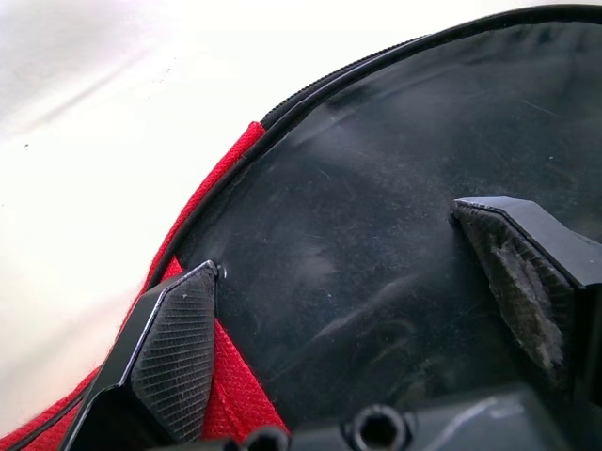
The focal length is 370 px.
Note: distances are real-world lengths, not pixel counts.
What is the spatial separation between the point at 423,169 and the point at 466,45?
0.054 m

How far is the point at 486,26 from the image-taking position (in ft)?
0.433

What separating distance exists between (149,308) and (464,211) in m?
0.079

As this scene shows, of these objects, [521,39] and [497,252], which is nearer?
[497,252]

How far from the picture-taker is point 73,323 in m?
0.109

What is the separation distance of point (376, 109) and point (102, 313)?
108 mm

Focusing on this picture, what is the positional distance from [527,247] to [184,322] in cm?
7.1

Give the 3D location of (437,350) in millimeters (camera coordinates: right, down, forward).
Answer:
(34, 31, 90)

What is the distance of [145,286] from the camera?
0.378ft

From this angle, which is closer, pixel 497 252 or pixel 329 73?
pixel 497 252

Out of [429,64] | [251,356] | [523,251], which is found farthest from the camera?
[429,64]

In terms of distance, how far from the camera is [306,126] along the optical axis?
124 mm

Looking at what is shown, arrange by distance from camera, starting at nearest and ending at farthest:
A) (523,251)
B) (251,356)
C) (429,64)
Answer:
(523,251)
(251,356)
(429,64)

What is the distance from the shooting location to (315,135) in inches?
4.81

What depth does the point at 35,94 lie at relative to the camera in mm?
161

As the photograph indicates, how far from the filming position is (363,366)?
0.299ft

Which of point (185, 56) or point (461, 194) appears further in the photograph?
point (185, 56)

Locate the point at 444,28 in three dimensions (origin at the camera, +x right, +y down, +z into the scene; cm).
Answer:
(5.5, -7.3, 13.7)

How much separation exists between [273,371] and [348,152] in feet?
0.228

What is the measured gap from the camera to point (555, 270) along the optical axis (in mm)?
62

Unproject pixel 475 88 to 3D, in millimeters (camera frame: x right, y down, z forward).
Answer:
(60, -46, 124)

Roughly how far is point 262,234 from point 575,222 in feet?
0.283

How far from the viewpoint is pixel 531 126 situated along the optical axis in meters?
0.114
